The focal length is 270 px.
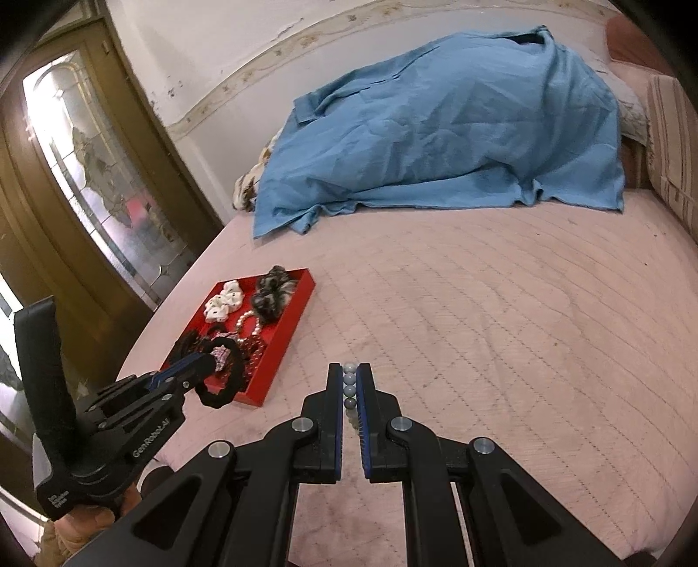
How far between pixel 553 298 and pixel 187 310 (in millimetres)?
738

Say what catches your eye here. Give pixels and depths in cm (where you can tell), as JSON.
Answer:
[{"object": "glass-panelled door", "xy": [87, 175]}, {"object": "pale beaded bracelet", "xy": [349, 384]}, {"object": "tray", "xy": [280, 340], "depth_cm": 36.5}]

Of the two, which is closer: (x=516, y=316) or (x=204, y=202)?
(x=516, y=316)

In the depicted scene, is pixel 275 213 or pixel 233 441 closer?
pixel 233 441

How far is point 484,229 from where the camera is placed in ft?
1.338

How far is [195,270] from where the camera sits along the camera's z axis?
2.519 feet

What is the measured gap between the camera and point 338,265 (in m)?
0.481

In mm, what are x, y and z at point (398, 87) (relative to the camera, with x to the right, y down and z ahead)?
(141, -561, 524)

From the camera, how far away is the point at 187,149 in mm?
1005

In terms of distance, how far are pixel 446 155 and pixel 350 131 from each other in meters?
0.254

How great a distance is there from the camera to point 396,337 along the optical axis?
327 mm

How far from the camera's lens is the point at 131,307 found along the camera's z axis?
859 millimetres

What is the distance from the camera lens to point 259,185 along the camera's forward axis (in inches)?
29.09

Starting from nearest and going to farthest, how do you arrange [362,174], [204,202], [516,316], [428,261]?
[516,316]
[428,261]
[362,174]
[204,202]

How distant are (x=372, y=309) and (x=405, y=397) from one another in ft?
0.480

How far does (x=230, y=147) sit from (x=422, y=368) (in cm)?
123.4

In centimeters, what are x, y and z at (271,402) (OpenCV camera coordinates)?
(-9.3, 12.8, 31.6)

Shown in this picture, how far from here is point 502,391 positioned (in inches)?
8.87
